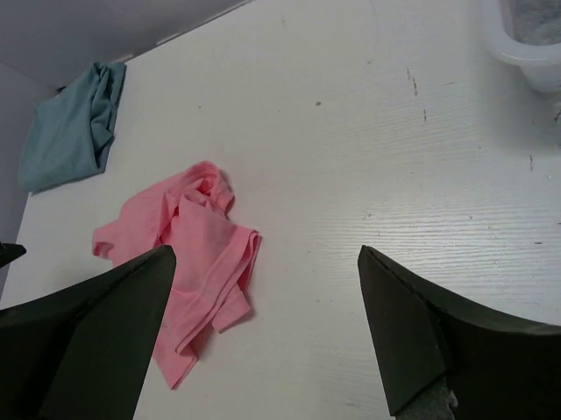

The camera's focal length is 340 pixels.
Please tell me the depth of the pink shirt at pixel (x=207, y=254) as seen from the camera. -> 38.0 centimetres
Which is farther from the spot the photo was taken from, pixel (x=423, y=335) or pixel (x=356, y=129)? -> pixel (x=356, y=129)
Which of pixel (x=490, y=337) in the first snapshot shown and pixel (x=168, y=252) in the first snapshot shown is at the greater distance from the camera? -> pixel (x=168, y=252) in the first snapshot shown
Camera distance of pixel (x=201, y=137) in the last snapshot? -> 51.1 centimetres
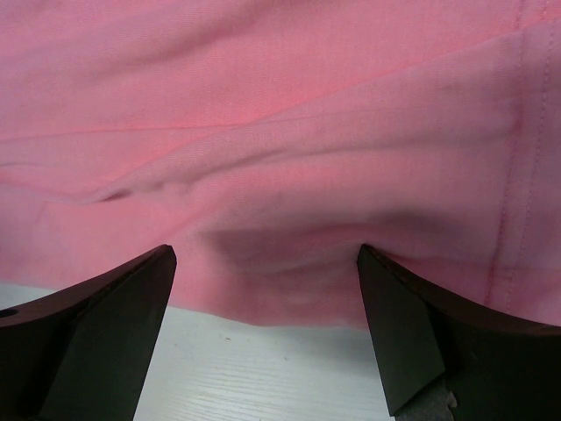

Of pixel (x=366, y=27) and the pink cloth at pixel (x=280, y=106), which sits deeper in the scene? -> the pink cloth at pixel (x=280, y=106)
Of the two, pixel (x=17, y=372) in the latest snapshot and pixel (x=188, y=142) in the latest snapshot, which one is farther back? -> pixel (x=188, y=142) in the latest snapshot
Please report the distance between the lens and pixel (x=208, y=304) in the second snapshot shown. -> 19.4 centimetres
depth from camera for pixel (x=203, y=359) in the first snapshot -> 40.5 centimetres
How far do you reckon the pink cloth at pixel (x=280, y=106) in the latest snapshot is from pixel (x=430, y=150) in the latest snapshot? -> 6.0 centimetres
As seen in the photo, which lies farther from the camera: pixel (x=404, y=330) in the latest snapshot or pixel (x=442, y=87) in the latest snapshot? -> pixel (x=442, y=87) in the latest snapshot
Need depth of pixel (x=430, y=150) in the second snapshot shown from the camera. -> 12.5 centimetres
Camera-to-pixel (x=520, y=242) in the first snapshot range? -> 27.5 centimetres
